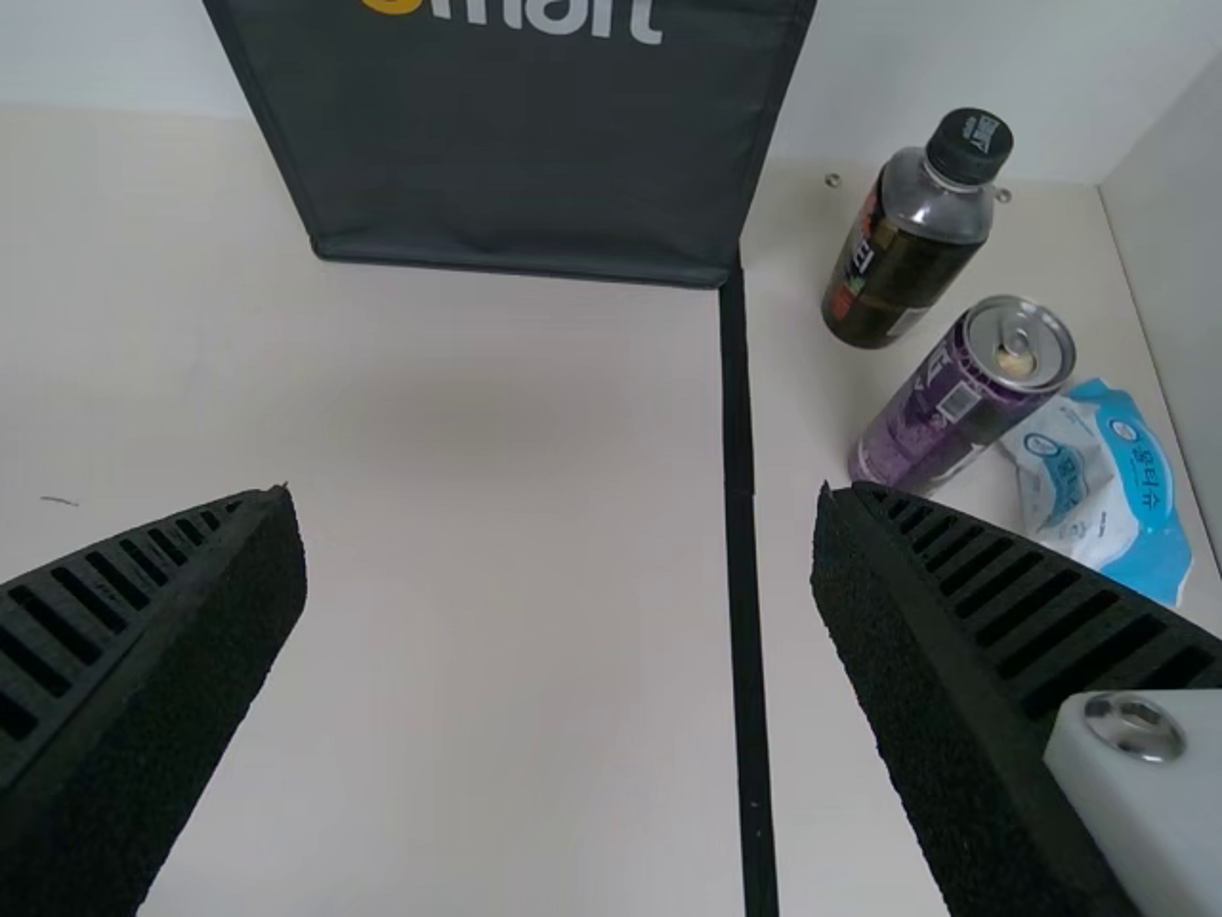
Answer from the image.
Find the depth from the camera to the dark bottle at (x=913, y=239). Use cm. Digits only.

43.0

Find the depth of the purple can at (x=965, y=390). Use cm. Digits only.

35.9

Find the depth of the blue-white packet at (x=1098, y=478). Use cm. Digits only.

42.8

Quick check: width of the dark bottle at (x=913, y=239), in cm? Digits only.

7.0

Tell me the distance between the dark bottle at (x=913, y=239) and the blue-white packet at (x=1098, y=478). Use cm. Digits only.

17.4

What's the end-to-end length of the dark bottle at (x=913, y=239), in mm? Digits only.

163

